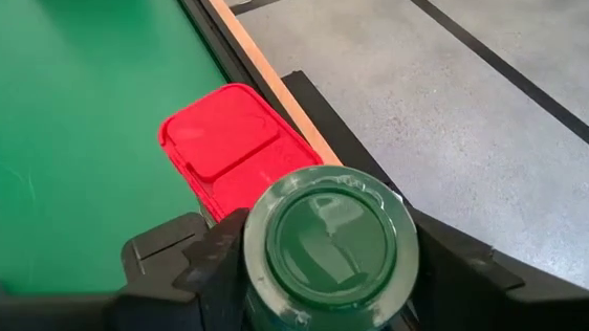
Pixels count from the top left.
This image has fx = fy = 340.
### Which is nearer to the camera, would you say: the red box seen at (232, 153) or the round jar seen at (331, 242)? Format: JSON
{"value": "round jar"}

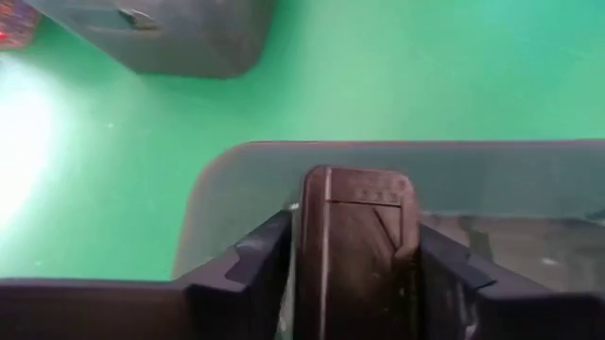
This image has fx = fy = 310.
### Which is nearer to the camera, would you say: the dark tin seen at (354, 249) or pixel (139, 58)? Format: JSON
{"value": "dark tin seen at (354, 249)"}

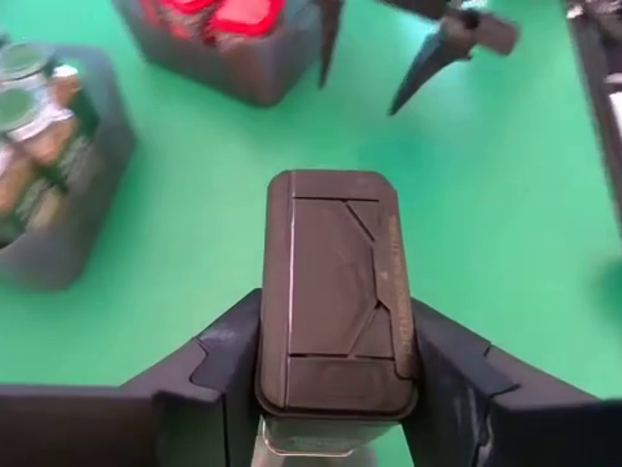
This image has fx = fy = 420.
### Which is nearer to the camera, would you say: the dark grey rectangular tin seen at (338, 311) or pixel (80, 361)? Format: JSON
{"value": "dark grey rectangular tin seen at (338, 311)"}

